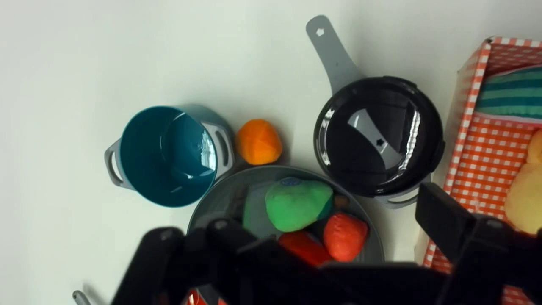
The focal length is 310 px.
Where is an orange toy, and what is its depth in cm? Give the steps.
Position in the image: (259, 142)
Edge pixels: (259, 119), (259, 165)
Span in pixels = 165 - 119 = 46 px
Actual span ~ 5.4 cm
Depth = focal length * actual span / span in pixels = 310 * 5.4 / 46 = 36.4 cm
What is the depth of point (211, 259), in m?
0.114
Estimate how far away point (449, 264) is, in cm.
35.9
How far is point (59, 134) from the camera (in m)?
0.450
